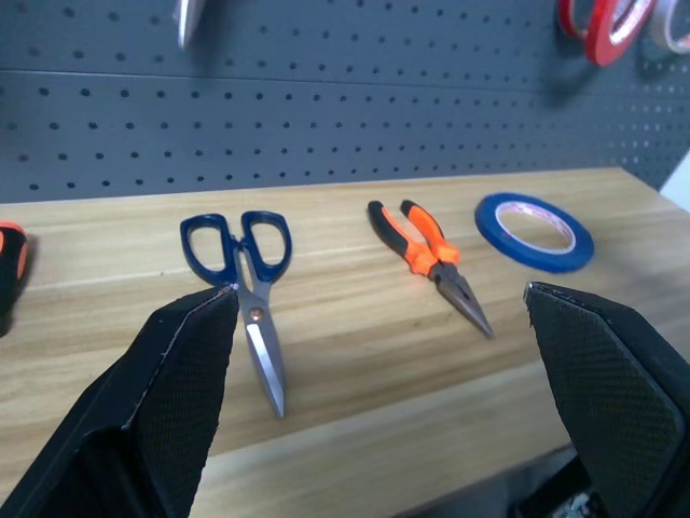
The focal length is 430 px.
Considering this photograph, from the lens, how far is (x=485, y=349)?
0.293m

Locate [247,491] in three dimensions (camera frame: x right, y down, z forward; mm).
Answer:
(-46, 111, 202)

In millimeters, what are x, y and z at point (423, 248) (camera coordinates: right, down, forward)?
(64, -10, 338)

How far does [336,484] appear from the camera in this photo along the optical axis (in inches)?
8.32

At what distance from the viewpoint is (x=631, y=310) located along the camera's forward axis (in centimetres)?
7.9

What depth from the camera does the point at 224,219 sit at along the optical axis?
1.104 ft

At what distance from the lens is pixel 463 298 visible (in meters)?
0.311

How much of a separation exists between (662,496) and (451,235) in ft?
1.104

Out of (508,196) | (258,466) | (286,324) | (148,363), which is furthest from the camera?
(508,196)

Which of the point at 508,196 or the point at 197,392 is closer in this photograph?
the point at 197,392

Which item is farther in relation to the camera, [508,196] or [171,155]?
[508,196]

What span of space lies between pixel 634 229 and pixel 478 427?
0.342 metres

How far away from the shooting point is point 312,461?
0.715 ft

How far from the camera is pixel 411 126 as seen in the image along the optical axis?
1.349ft

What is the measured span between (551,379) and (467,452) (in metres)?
0.164

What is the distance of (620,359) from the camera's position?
70 mm

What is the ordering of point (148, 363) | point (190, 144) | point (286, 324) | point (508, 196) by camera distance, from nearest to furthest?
point (148, 363) < point (286, 324) < point (190, 144) < point (508, 196)

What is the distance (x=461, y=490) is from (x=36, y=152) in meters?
0.360

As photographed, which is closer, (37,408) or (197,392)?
(197,392)

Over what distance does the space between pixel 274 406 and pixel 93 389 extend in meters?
0.180

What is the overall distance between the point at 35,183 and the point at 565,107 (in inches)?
20.48

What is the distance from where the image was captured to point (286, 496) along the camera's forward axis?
0.203m

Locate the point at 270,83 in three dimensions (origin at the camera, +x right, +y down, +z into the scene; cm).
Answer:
(-5.7, -14.0, 33.3)
